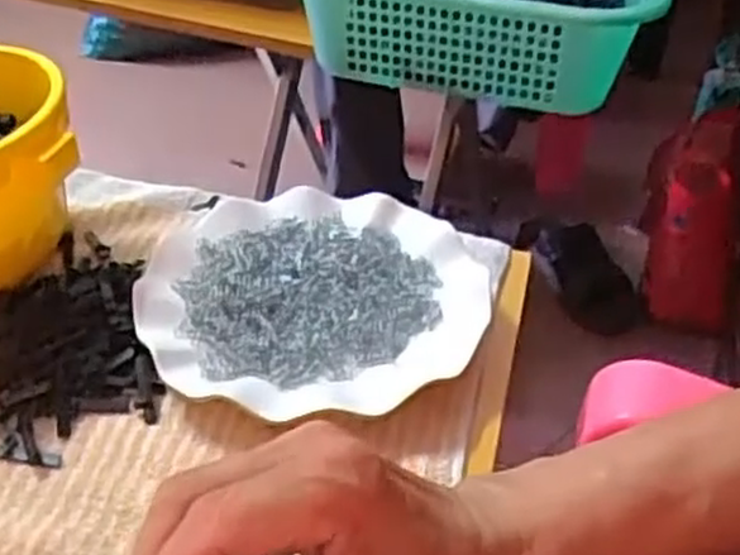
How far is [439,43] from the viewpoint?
70.7 cm

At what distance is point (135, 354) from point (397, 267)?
0.500 ft

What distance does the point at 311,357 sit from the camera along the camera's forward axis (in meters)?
0.476

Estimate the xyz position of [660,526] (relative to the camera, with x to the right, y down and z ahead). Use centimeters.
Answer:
(10.6, 9.1, 35.1)

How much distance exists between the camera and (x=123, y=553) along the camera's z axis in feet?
1.281

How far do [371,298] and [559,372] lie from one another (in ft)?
2.538

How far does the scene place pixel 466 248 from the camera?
0.540m

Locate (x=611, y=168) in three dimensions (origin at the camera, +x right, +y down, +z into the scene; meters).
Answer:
(0.428, -0.193, 1.655)

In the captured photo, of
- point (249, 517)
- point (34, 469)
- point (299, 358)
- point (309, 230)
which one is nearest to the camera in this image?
point (249, 517)

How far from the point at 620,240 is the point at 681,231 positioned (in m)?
0.266

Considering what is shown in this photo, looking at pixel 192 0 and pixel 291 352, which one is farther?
pixel 192 0

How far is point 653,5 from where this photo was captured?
66.1cm

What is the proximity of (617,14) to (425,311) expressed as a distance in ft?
0.934

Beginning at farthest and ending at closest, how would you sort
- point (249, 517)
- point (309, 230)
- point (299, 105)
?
point (299, 105) > point (309, 230) > point (249, 517)

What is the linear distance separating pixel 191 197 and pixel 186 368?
0.182m

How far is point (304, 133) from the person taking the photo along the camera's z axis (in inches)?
53.45

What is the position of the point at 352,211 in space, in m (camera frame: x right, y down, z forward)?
(-0.011, -0.040, 0.563)

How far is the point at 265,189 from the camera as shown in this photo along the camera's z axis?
143.3 centimetres

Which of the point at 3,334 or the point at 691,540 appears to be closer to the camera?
the point at 691,540

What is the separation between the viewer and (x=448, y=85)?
29.01 inches

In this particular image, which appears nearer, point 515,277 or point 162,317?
point 162,317

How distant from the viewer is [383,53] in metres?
0.729

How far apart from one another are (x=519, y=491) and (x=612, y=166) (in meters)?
1.390
